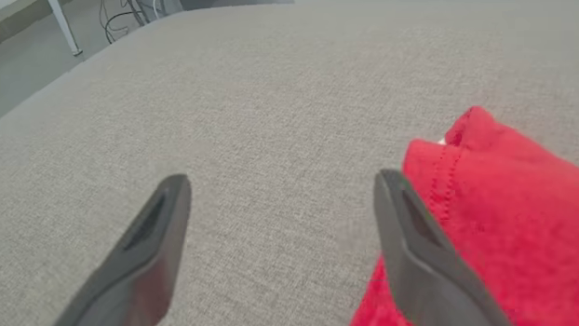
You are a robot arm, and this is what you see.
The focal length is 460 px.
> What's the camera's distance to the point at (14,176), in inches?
Around 14.1in.
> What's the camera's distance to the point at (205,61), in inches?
Around 16.2in.
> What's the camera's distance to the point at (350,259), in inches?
Around 7.9in.
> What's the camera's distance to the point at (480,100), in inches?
Around 10.1in.
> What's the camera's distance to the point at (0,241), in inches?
Around 11.7in.
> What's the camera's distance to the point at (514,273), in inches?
Around 5.1in.
